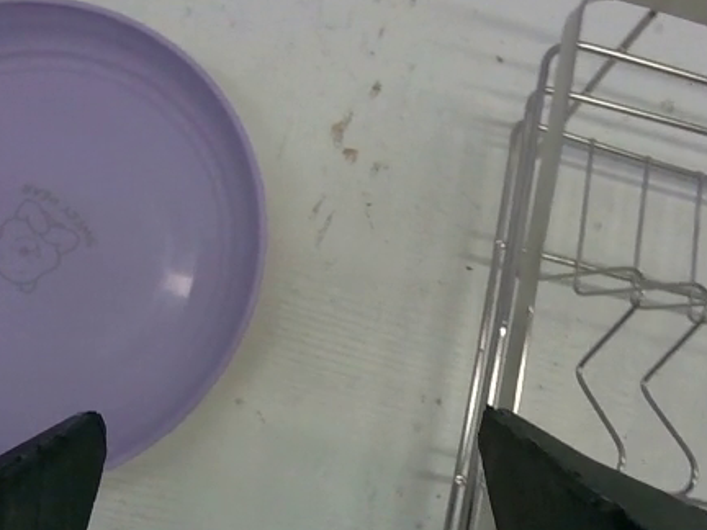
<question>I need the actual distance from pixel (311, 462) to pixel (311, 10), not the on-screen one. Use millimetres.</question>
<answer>Looks like 226 mm.</answer>
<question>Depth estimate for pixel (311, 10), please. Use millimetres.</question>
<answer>That's 336 mm.</answer>
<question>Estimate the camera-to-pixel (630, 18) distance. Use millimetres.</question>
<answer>It's 369 mm away.</answer>
